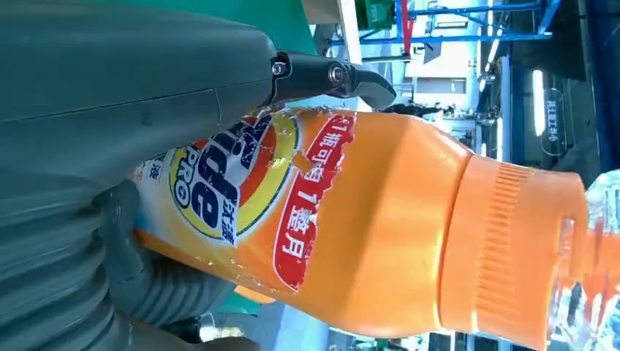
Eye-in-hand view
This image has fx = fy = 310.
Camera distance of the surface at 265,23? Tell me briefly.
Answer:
685 mm from the camera.
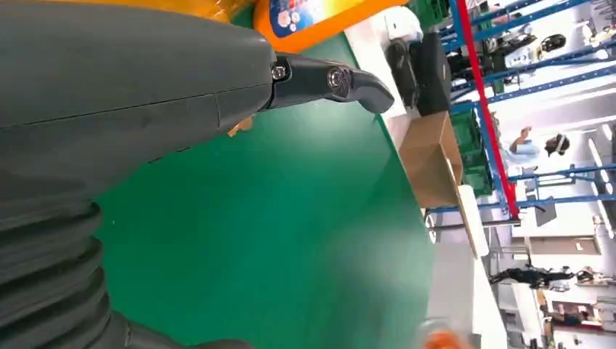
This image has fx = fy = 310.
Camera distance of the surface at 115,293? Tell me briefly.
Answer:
257 mm from the camera.
